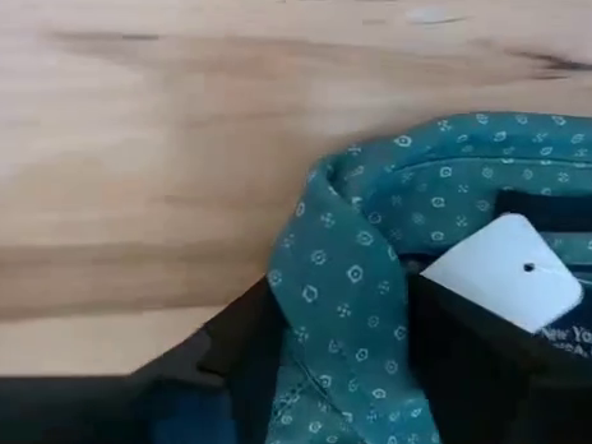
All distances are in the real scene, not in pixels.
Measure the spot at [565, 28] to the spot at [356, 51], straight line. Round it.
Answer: ~7 centimetres
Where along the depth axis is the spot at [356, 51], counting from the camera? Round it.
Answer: ~11 centimetres
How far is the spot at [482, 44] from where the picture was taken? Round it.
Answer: ~12 centimetres
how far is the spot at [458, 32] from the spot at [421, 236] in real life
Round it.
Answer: ~6 centimetres
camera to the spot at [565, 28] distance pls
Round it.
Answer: ~12 centimetres
